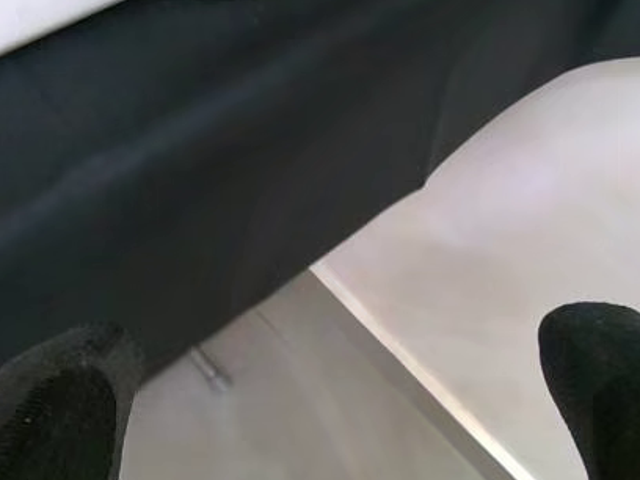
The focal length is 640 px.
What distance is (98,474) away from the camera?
0.253ft

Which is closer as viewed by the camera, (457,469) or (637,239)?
(637,239)

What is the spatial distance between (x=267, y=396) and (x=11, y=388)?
826 mm

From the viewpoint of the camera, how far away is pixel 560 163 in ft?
1.623

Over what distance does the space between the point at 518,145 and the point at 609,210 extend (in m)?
0.084

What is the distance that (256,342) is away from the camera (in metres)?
0.911

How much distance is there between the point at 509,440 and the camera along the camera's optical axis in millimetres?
779

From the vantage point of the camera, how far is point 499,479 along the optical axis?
0.811 meters

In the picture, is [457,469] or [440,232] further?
[457,469]

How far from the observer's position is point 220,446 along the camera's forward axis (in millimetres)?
839

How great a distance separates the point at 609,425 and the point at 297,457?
809 millimetres

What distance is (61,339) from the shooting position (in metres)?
0.089

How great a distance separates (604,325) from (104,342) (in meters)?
0.070

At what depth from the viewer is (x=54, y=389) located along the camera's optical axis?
2.97 inches

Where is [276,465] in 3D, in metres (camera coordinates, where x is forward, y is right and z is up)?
(0.837, -0.055, -0.297)

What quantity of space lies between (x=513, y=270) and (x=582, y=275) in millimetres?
70

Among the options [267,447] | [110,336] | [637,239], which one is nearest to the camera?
[110,336]

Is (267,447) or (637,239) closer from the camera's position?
(637,239)

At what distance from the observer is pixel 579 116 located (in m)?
0.461

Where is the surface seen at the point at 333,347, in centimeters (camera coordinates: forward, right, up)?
(92.0, 2.1, -15.5)

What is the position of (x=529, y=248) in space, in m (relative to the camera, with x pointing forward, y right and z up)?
(0.569, 0.184, -0.008)

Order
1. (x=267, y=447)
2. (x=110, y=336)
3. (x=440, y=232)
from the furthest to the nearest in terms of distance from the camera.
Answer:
(x=267, y=447) → (x=440, y=232) → (x=110, y=336)
